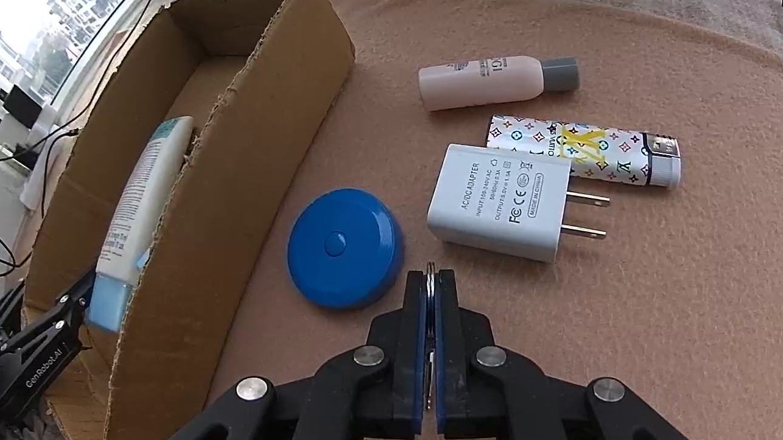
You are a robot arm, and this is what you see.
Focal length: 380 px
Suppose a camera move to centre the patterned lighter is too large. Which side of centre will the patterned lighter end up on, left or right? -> left
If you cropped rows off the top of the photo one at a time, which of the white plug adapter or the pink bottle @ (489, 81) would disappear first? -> the pink bottle
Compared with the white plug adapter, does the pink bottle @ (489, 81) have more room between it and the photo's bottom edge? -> yes
